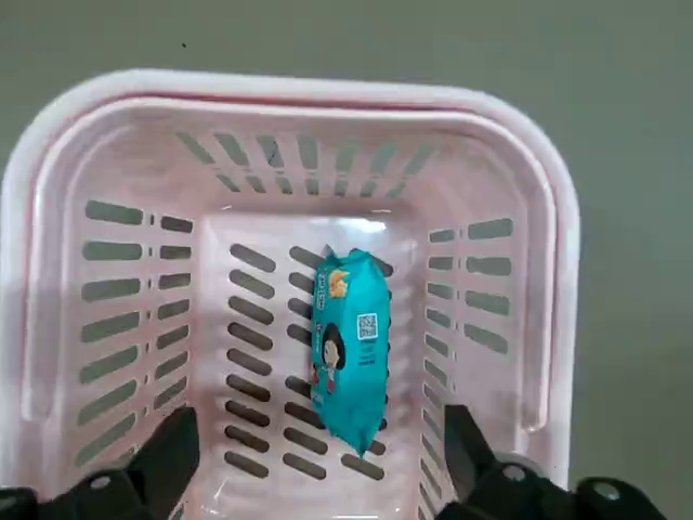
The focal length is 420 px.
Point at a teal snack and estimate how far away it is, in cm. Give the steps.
Pixel: (349, 347)
Opposite edges: (344, 440), (355, 250)
Size in pixels = √((355 − 344)² + (440 − 250)²) = 190 px
Real size ≈ 11.3 cm
Distance from the camera = focal length × real size / size in pixels = 420 × 11.3 / 190 = 25.0 cm
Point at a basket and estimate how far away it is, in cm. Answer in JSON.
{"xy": [293, 91], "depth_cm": 14.1}
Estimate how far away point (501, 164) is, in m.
0.16
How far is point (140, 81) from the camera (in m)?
0.14
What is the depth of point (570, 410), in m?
0.15
